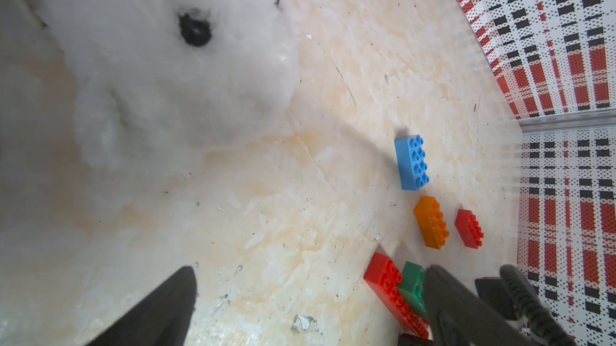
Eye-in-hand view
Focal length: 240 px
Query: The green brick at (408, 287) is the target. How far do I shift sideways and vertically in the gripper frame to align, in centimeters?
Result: You'd move 11.1 centimeters right and 16.0 centimeters down.
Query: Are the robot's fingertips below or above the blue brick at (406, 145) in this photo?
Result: In the photo, the robot's fingertips are below the blue brick at (406, 145).
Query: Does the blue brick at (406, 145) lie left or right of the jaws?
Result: Should be right.
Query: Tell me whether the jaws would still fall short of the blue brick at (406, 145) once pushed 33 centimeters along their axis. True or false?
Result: false
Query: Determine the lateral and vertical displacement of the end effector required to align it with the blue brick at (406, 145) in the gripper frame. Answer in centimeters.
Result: Shift 12.4 centimeters right and 4.5 centimeters down.
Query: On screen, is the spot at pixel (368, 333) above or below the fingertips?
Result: In the camera image, the spot at pixel (368, 333) is below the fingertips.
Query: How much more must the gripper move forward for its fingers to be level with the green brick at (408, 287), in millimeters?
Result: 104 millimeters in the pointing direction.
